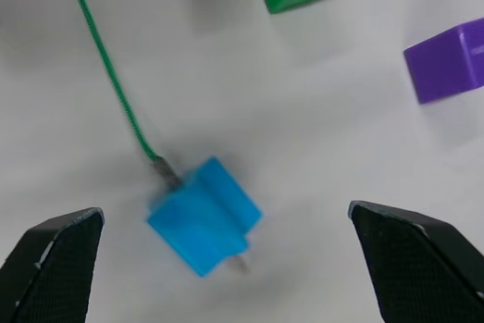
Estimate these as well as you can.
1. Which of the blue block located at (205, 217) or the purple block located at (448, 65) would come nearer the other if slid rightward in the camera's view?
the blue block
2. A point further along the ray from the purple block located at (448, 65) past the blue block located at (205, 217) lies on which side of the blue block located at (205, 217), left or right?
left
